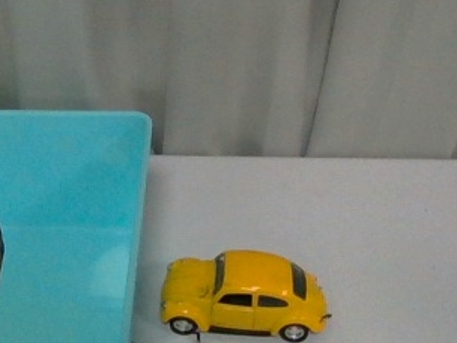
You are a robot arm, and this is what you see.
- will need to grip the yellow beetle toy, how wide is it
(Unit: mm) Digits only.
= 51
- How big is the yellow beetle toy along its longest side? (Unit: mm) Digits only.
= 103
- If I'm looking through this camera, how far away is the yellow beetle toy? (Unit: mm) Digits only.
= 364
